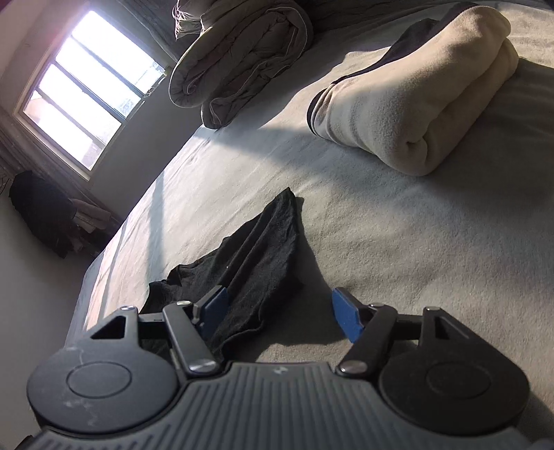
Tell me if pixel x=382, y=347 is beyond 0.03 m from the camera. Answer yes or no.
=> Yes
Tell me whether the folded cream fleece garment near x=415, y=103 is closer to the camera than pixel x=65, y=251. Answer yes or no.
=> Yes
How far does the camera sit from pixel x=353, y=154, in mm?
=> 229 mm
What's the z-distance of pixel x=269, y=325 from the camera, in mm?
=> 181 mm
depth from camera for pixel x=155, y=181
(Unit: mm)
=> 1250 mm
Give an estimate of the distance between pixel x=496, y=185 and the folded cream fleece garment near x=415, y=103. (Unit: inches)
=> 2.8 in
